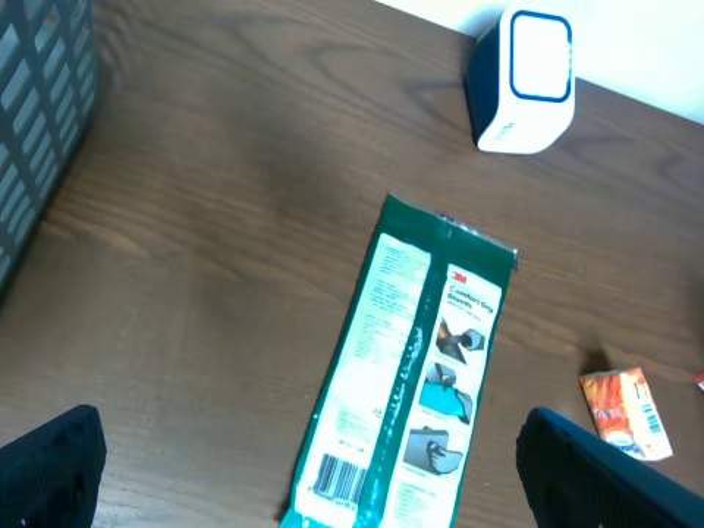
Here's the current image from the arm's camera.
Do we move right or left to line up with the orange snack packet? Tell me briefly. My answer: right.
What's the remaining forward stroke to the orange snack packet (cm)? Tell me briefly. The orange snack packet is 25.4 cm ahead.
